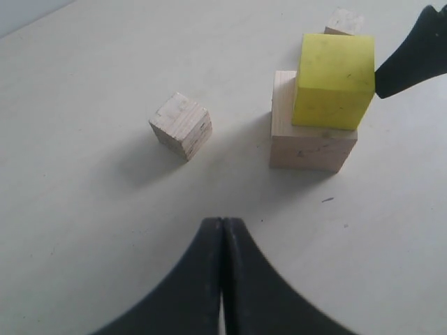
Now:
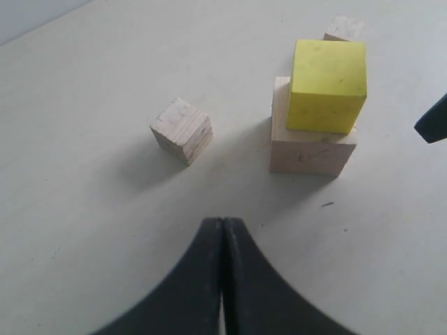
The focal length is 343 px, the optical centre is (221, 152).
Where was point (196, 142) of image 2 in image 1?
[195, 137]
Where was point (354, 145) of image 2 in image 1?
[355, 140]
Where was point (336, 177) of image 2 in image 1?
[337, 172]
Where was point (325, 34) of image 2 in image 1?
[326, 27]
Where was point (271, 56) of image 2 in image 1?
[271, 50]
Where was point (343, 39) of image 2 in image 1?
[344, 32]
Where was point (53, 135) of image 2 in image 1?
[50, 130]
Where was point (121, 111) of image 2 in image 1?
[119, 106]
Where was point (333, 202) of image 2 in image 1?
[333, 198]
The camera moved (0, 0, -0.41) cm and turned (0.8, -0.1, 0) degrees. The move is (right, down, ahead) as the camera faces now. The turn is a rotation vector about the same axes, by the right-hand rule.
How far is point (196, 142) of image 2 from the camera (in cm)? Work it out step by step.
Match in image 1: (195, 137)
Lens distortion: small
Corrected for the turn = (195, 137) rotated by (-0.8, 0.1, 0) degrees = (196, 142)
Disparity in x = 196 − 196 = 0 px, too small to triangulate
Depth ≈ 39.9 cm
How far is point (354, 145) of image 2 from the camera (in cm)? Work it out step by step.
Match in image 1: (355, 140)
Lens distortion: small
Corrected for the turn = (355, 140) rotated by (-0.8, 0.1, 0) degrees = (356, 145)
Disparity in x = 356 − 354 = 2 px, too small to triangulate
Depth ≈ 32.6 cm
